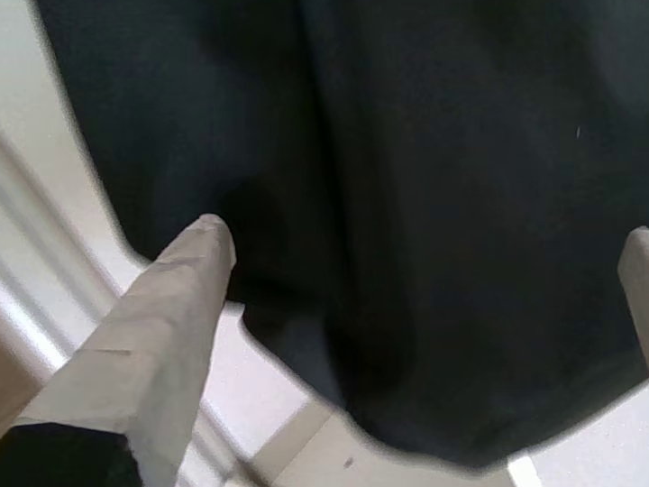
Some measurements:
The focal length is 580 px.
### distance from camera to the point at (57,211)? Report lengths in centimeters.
about 59.3 cm

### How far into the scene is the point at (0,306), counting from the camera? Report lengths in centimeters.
about 55.9 cm

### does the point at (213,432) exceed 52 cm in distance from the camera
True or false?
true

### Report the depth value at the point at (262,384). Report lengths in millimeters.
about 735 mm

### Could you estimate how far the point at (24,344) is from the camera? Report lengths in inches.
about 22.5 in

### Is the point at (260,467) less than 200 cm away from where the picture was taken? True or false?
true

